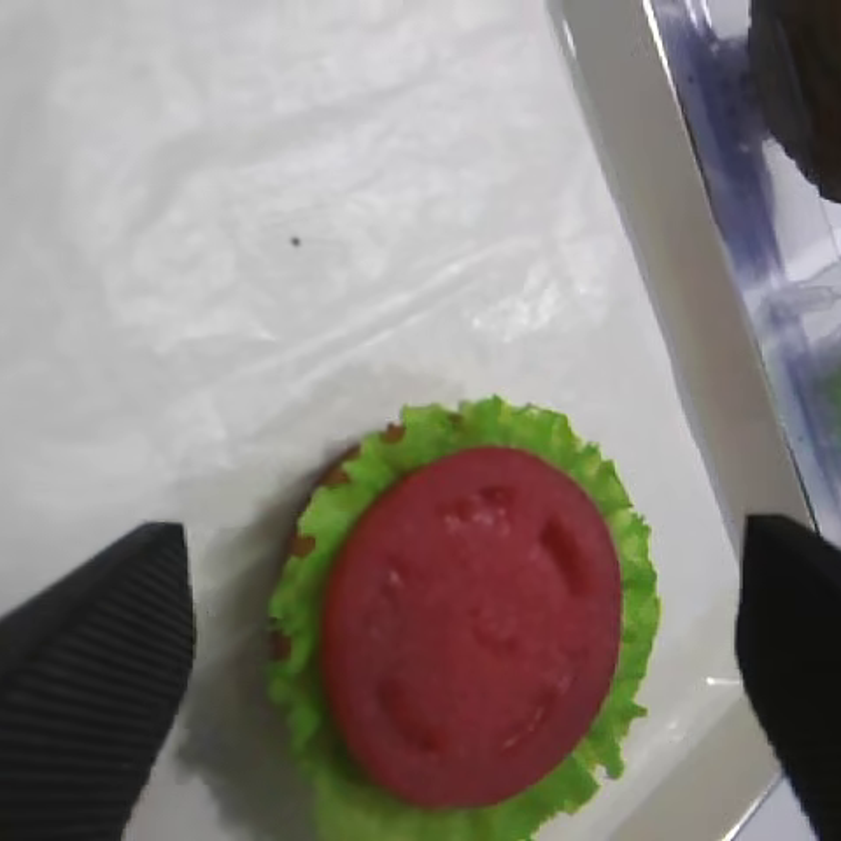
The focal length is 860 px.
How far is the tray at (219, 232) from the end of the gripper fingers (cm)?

11.2

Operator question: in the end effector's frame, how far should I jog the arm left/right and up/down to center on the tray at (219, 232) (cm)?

left 5.5; up 3.0

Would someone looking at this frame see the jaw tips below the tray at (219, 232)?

yes

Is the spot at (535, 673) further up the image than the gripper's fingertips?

no

